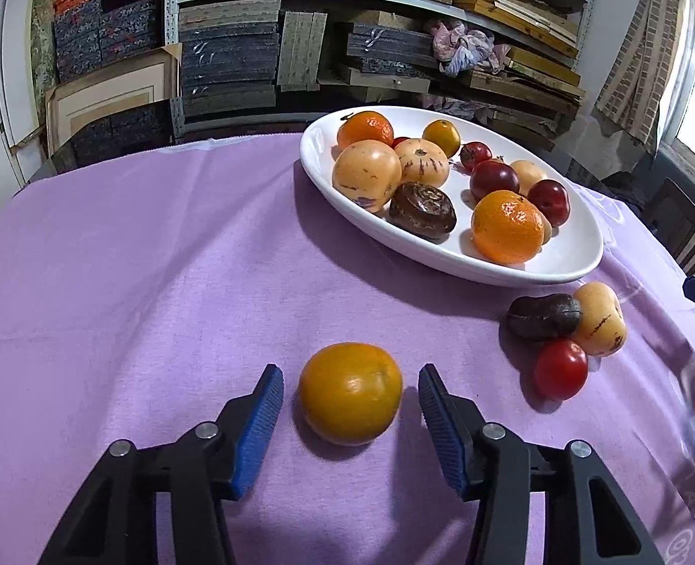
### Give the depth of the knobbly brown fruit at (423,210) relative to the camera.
About 17.6 centimetres from the camera.

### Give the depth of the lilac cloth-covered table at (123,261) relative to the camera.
About 16.4 centimetres from the camera.

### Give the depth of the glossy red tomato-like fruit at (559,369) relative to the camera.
About 11.8 centimetres from the camera.

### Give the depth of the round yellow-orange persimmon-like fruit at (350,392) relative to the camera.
About 9.6 centimetres from the camera.

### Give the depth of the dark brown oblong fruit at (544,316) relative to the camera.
About 12.7 centimetres from the camera.

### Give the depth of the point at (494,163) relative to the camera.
About 21.1 centimetres from the camera.

